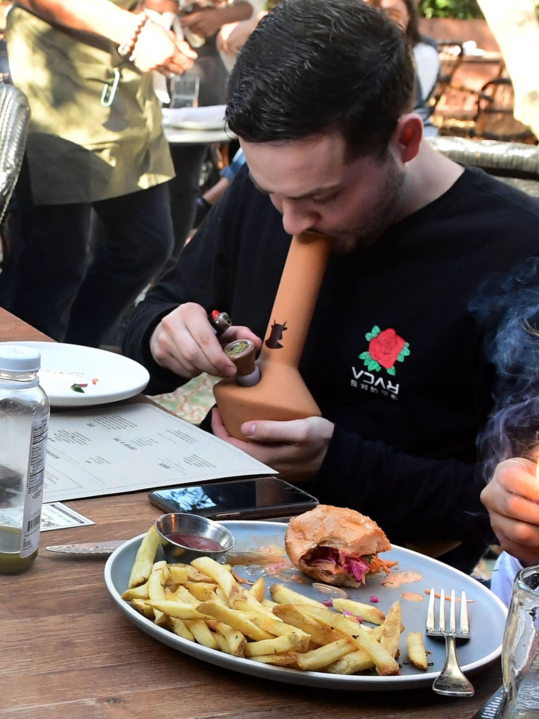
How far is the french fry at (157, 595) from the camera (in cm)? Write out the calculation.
Endpoints: (160, 561), (159, 625)
Physical size ≈ 7.0 cm
Size in the image = √((160 − 159)² + (625 − 561)²) = 64 px
Focal length ≈ 1080 px
Distance from the camera = focal length × physical size / size in the image = 1080 × 7.0 / 64 = 118.1 cm
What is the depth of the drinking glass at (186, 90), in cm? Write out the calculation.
Endpoints: (184, 72), (184, 107)
Physical size ≈ 18.5 cm
Size in the image = 107 − 72 = 35 px
Distance from the camera = focal length × physical size / size in the image = 1080 × 18.5 / 35 = 570.9 cm
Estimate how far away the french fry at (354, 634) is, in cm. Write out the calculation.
Endpoints: (309, 606), (395, 674)
Physical size ≈ 11.5 cm
Size in the image = √((395 − 309)² + (674 − 606)²) = 110 px
Distance from the camera = focal length × physical size / size in the image = 1080 × 11.5 / 110 = 112.9 cm
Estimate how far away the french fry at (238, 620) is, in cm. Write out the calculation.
Endpoints: (200, 602), (271, 638)
Physical size ≈ 8.2 cm
Size in the image = √((271 − 200)² + (638 − 602)²) = 80 px
Distance from the camera = focal length × physical size / size in the image = 1080 × 8.2 / 80 = 110.7 cm
